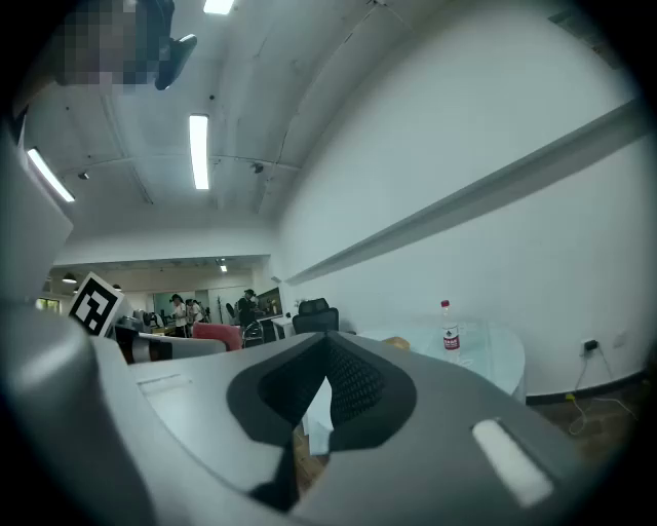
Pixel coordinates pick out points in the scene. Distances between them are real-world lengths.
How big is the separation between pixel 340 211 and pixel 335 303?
1204 millimetres

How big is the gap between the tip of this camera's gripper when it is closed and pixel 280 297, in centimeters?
369.3

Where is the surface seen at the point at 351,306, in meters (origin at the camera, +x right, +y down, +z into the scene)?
(0.275, 0.544, 1.779)

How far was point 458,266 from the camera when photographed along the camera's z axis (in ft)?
2.777

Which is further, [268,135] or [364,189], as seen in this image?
[268,135]

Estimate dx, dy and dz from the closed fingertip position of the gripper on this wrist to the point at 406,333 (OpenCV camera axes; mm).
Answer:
(493, 402, 753)

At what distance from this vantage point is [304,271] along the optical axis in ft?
8.136

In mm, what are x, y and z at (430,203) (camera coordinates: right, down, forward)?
(641, -356, 837)

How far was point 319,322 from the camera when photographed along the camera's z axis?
1.718m

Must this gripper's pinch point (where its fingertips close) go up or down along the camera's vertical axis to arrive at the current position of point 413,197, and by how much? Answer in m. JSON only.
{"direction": "up", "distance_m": 0.479}

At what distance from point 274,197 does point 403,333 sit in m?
3.115

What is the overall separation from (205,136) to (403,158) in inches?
76.97

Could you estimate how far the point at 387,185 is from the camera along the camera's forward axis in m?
1.085

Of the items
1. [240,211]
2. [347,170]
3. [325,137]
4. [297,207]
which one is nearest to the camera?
[347,170]

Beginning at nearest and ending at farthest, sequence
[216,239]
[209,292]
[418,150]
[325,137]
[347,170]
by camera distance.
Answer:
[418,150] < [347,170] < [325,137] < [216,239] < [209,292]

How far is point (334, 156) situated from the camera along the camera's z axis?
1.575 meters

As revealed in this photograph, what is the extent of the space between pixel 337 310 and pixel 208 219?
329.0 cm

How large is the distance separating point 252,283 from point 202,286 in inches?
74.13

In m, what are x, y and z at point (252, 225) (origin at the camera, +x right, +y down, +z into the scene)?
(-1.747, -0.808, 3.296)

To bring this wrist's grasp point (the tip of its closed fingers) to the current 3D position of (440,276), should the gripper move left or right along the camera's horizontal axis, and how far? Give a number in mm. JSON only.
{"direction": "right", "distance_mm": 799}

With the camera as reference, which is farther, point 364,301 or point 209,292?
point 209,292

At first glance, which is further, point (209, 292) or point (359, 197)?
point (209, 292)

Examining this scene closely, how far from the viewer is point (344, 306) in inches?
74.42

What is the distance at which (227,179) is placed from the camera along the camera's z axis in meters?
2.283

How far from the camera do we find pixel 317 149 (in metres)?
1.837

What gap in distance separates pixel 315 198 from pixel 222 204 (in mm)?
2377

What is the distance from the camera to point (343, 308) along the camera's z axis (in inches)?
75.40
